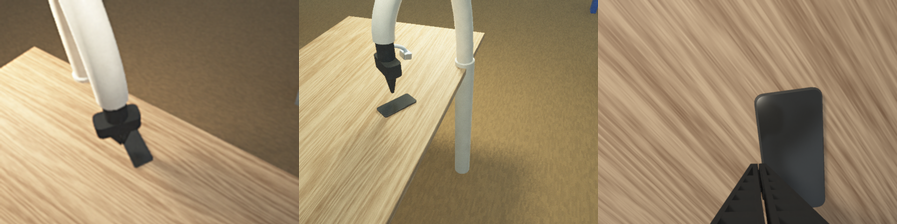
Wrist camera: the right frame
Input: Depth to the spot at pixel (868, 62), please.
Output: 14.7 cm
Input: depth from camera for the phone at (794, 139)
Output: 15.4 cm
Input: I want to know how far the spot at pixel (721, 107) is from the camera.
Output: 15.4 cm
